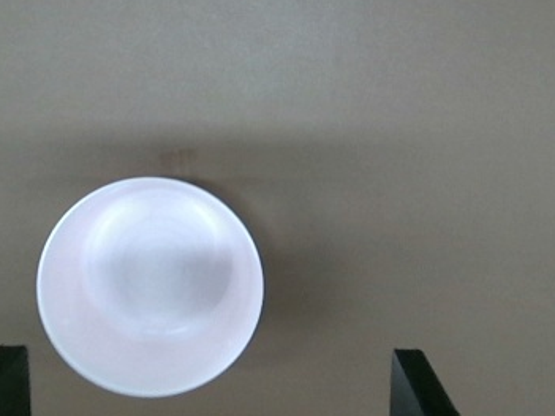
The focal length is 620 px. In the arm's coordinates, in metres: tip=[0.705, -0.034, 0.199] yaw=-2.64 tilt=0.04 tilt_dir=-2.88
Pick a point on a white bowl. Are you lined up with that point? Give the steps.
White bowl: pixel (149, 280)
Spot straight below the gripper: (220, 210)
Offset right in the picture ≈ -0.044 m
Offset up in the picture ≈ -0.048 m
Picture right, in the arm's axes = (cos(yaw), sin(yaw)) = (cos(-2.64), sin(-2.64)) = (-0.877, -0.481)
Picture up, in the arm's axes = (-sin(yaw), cos(yaw)) = (0.481, -0.877)
Move = offset right · picture right + offset up · picture up = -0.044 · (-0.877, -0.481) + (-0.048) · (0.481, -0.877) = (0.015, 0.063) m
Target = tip + move = (0.705, -0.034) + (0.015, 0.063) = (0.720, 0.029) m
Distance to move = √(0.015² + 0.063²) = 0.065 m
Lined up (within 0.02 m)? 0.065 ≥ 0.02, so no
